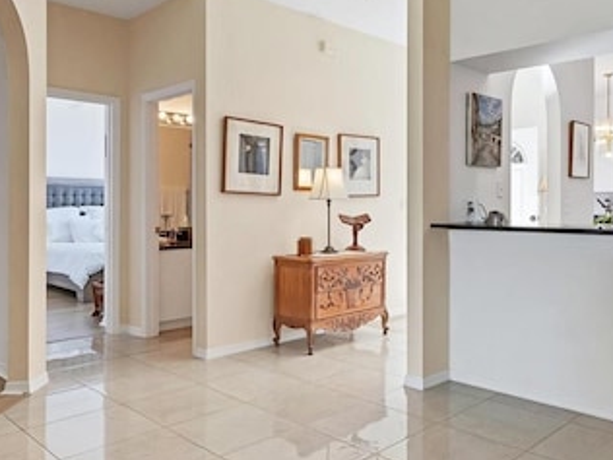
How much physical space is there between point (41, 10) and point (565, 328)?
3.86 metres

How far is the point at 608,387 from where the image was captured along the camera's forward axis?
2.99 metres

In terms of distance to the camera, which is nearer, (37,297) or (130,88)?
(37,297)

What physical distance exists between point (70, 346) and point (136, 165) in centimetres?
166

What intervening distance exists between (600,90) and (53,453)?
7.68m

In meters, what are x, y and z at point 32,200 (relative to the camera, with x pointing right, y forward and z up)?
(-1.72, 3.72, 0.19)

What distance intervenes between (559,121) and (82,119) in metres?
7.39

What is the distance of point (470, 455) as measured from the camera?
2.61m

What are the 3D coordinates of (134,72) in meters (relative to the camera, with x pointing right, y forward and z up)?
(-1.54, 5.19, 1.44)

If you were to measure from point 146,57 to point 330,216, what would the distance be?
2187 mm

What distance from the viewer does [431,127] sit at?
11.8ft

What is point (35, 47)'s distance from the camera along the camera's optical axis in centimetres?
369

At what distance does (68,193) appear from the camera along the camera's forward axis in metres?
9.18

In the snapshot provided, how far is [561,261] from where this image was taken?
125 inches

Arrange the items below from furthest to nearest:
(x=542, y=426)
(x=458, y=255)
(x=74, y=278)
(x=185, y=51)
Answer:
1. (x=74, y=278)
2. (x=185, y=51)
3. (x=458, y=255)
4. (x=542, y=426)

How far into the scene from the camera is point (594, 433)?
9.20 ft

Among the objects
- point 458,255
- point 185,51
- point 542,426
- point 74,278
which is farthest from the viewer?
point 74,278

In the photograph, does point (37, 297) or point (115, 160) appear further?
point (115, 160)

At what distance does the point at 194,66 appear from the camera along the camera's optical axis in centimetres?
448

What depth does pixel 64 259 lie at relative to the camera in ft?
23.5

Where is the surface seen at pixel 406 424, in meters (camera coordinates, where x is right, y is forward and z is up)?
(0.56, 3.03, -1.06)

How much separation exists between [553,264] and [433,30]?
67.7 inches

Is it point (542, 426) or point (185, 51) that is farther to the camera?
point (185, 51)
